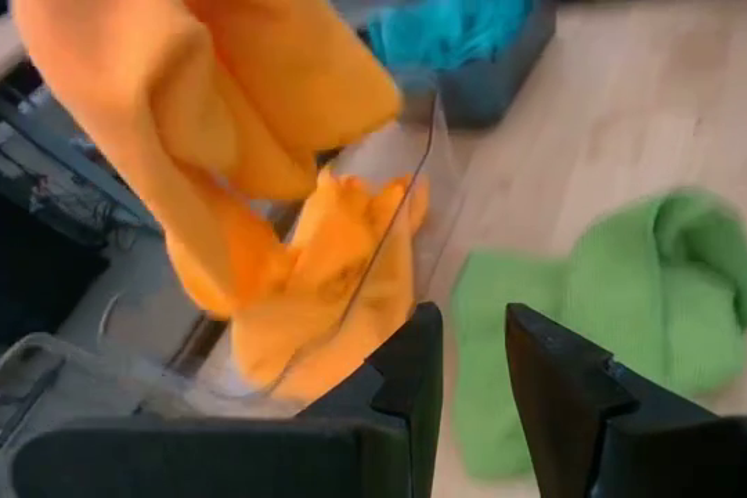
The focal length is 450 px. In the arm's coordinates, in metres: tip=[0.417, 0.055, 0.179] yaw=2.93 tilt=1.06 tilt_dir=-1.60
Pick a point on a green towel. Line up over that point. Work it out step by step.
Green towel: pixel (650, 285)
Where the gripper would land: (553, 490)
Gap right in the picture ≈ 0.070 m
Gap up in the picture ≈ 0.082 m
Picture right, in the arm's axes = (cos(yaw), sin(yaw)) = (cos(2.93), sin(2.93)) = (-0.978, 0.210)
Picture up, in the arm's axes = (-sin(yaw), cos(yaw)) = (-0.210, -0.978)
Move = gap right × picture right + gap up × picture up = 0.070 × (-0.978, 0.210) + 0.082 × (-0.210, -0.978) = (-0.086, -0.065) m
New position = tip + move = (0.417, 0.055) + (-0.086, -0.065) = (0.331, -0.010) m
Length of the move = √((-0.086)² + (-0.065)²) = 0.108 m
Lined up already (within 0.02 m)? 0.108 ≥ 0.02, so no
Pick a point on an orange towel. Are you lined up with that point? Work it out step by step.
Orange towel: pixel (210, 87)
Where the gripper would land: (553, 490)
Gap right in the picture ≈ -0.105 m
Gap up in the picture ≈ 0.125 m
Picture right, in the arm's axes = (cos(yaw), sin(yaw)) = (cos(2.93), sin(2.93)) = (-0.978, 0.210)
Picture up, in the arm's axes = (-sin(yaw), cos(yaw)) = (-0.210, -0.978)
Move = gap right × picture right + gap up × picture up = -0.105 × (-0.978, 0.210) + 0.125 × (-0.210, -0.978) = (0.076, -0.144) m
New position = tip + move = (0.417, 0.055) + (0.076, -0.144) = (0.493, -0.089) m
Length of the move = √(0.076² + (-0.144)²) = 0.163 m
Lined up (within 0.02 m)? 0.163 ≥ 0.02, so no
